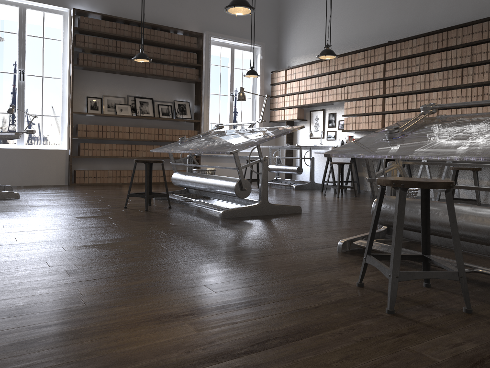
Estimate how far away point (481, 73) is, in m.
5.53
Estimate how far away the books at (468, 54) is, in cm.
570.4
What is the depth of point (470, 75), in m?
5.65
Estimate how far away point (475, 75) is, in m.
5.59
